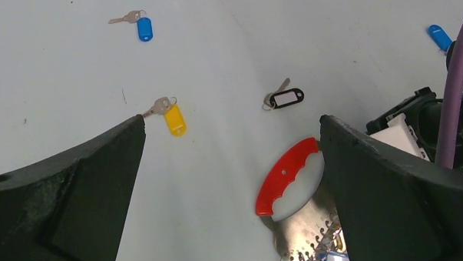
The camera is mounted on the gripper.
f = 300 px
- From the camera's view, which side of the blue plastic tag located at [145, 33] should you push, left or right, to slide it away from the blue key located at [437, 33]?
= right
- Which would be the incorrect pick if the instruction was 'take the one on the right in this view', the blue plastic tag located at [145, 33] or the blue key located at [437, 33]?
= the blue plastic tag
